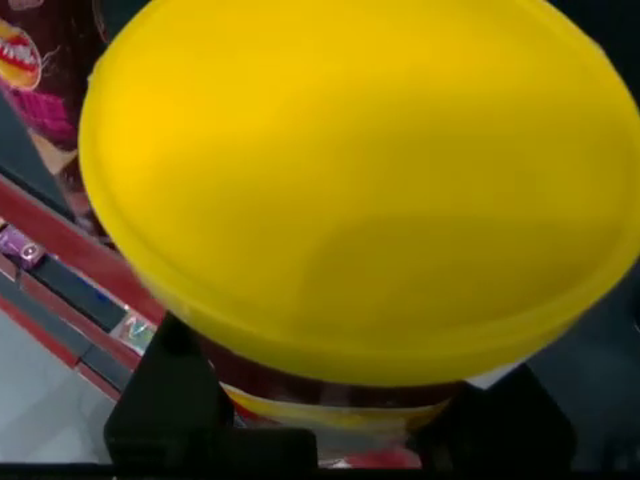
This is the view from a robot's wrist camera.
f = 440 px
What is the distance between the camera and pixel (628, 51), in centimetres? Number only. 34.1
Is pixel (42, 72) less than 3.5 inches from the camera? nope
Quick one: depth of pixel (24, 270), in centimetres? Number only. 73.3
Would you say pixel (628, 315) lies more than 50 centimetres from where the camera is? nope
